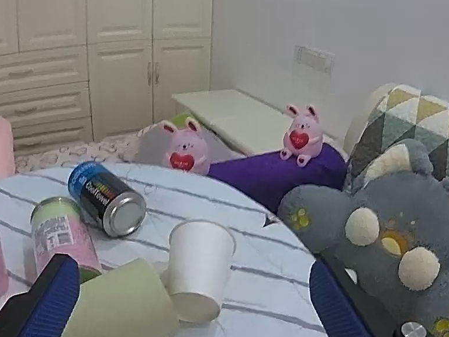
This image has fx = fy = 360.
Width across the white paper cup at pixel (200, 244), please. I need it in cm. 5.8 cm.
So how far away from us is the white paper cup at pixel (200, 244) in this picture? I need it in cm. 34.0 cm.
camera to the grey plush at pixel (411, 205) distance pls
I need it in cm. 69.0 cm.
